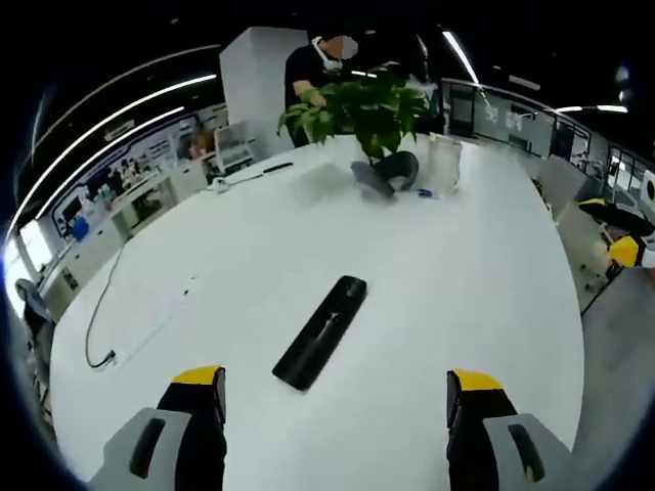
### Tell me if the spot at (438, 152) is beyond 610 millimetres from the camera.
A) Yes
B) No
B

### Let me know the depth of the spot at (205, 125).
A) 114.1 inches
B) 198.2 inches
A

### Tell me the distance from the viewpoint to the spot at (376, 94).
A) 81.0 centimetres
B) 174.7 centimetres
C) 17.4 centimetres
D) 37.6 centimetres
D

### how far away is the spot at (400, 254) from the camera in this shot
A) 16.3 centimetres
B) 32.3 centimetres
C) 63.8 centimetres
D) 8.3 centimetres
B

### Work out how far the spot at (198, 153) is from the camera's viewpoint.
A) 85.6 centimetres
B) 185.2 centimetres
B

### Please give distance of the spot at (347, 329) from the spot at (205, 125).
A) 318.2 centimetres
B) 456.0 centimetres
B

